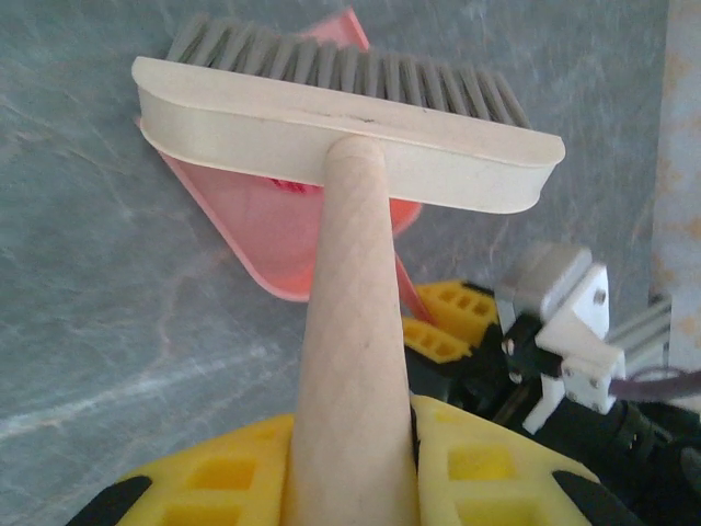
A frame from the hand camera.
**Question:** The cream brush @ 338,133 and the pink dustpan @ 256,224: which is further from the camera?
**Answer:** the pink dustpan

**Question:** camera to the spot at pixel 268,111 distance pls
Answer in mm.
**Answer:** approximately 141 millimeters

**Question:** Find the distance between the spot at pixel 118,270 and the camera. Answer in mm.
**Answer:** approximately 213 millimeters

